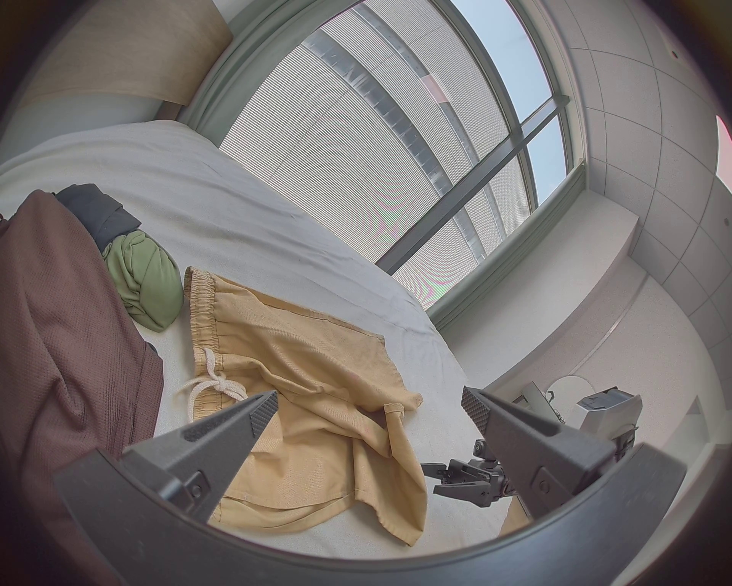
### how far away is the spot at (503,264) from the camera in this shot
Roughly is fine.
About 175 cm.

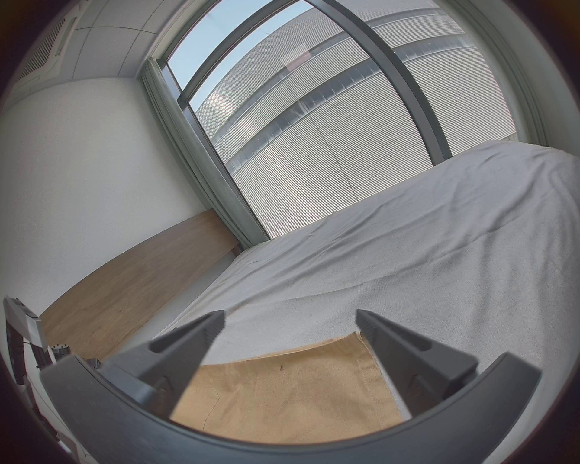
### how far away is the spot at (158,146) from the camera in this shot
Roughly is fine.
About 105 cm.

